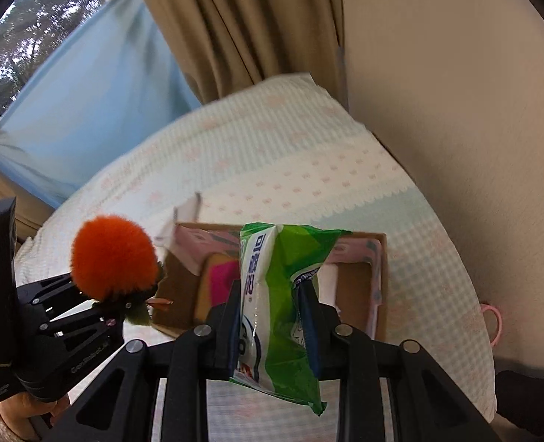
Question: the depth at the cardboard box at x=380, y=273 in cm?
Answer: 24.0 cm

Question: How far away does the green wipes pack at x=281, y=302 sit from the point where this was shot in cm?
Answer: 9.2 cm

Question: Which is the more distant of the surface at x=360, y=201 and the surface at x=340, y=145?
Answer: The surface at x=340, y=145

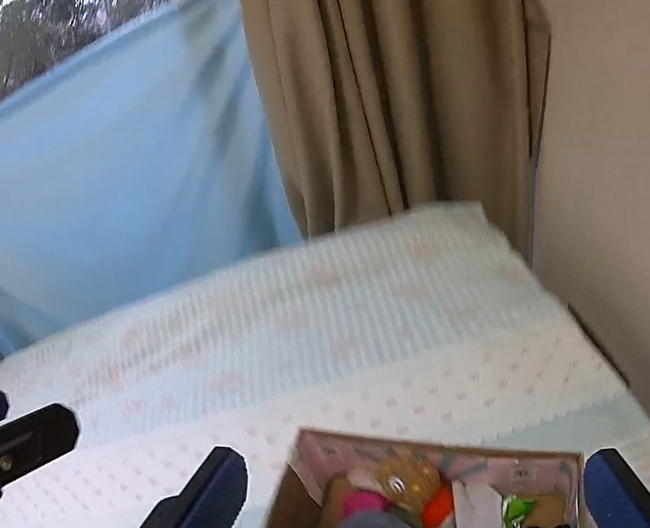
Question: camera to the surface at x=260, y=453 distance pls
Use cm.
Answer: 56.1 cm

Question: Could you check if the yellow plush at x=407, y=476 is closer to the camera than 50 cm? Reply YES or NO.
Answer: YES

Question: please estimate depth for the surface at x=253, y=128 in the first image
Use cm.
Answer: 56.6 cm

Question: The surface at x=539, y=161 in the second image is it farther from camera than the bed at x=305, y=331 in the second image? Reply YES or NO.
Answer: YES

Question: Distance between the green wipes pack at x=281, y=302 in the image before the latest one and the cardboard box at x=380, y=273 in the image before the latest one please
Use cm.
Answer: 19.4 cm

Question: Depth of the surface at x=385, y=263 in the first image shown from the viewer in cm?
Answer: 23.5 cm

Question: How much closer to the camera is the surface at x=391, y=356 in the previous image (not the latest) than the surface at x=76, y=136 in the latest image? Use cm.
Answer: 87.7 cm

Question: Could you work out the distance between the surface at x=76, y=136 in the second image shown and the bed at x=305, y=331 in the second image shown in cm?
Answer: 79.3 cm

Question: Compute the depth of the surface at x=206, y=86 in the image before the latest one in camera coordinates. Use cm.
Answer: 66.2 cm

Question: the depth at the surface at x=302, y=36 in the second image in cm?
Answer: 73.4 cm

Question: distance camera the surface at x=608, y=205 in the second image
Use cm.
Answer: 66.1 cm

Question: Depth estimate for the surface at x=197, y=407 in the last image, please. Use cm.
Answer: 65.9 cm

